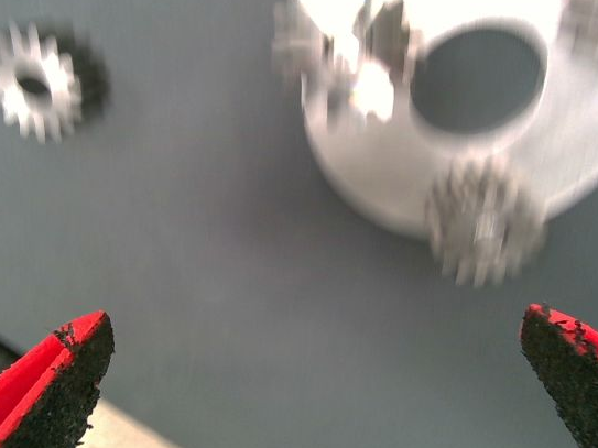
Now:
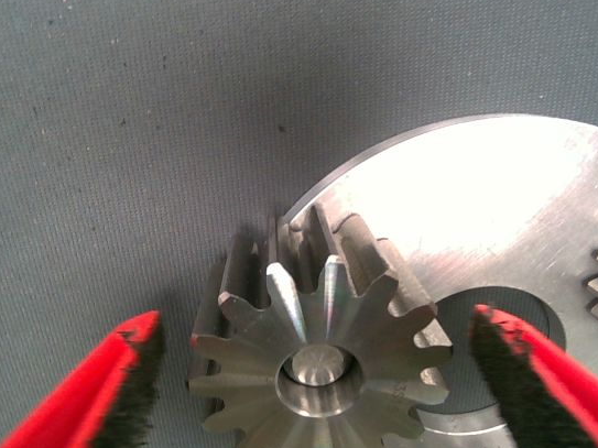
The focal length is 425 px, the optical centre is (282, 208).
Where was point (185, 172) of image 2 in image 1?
out of view
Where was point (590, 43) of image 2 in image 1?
out of view
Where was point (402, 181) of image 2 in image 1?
out of view
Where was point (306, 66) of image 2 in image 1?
out of view
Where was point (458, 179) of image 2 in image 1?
out of view
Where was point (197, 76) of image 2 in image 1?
out of view
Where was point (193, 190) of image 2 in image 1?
out of view
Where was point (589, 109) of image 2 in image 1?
out of view
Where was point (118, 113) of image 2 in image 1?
out of view
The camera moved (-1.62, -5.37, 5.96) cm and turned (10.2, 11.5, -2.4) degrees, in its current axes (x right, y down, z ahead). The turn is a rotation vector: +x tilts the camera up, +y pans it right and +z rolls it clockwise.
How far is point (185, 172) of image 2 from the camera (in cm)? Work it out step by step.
Match in image 1: out of view, so can't triangulate
Depth by eye ≈ 10.4 cm
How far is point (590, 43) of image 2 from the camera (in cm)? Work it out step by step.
Match in image 1: out of view, so can't triangulate
Depth by eye ≈ 9.8 cm
